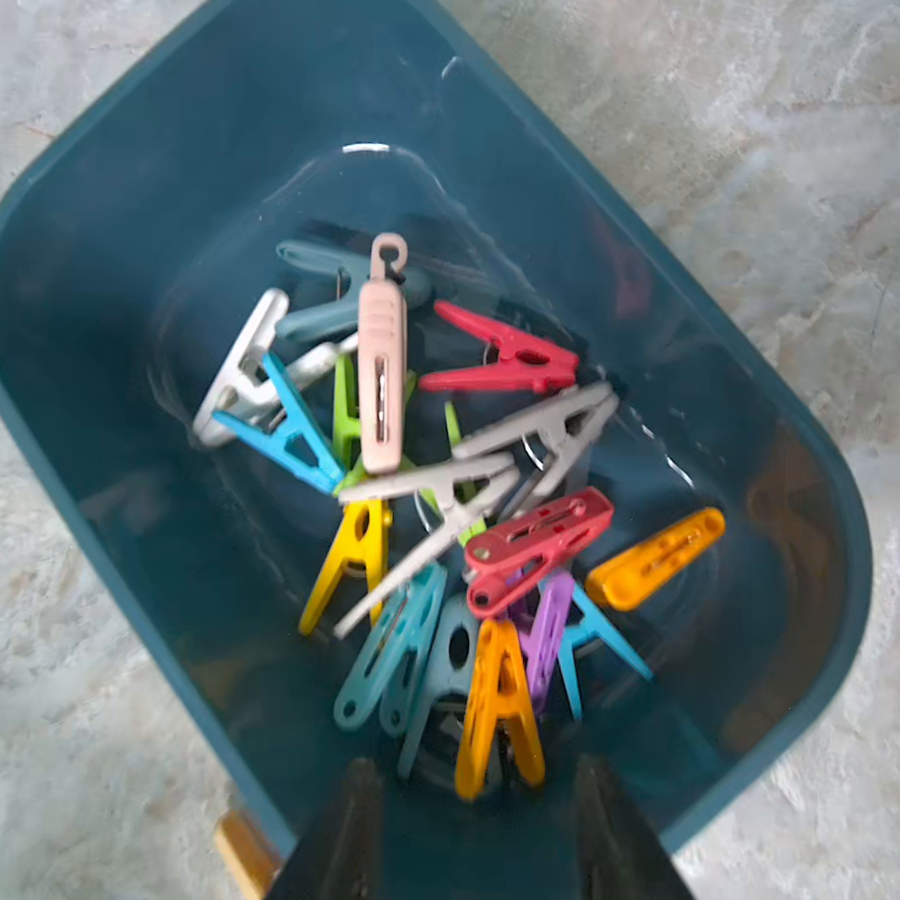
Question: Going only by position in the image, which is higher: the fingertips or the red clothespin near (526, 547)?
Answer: the red clothespin near (526, 547)

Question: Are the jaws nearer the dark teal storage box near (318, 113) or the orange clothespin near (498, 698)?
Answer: orange clothespin

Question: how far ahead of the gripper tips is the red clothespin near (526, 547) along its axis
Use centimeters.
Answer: 8.6

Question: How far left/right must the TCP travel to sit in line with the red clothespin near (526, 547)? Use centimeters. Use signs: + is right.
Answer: 2.0

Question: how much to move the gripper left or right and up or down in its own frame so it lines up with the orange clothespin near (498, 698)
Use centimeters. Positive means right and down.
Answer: [1.2, 5.2]

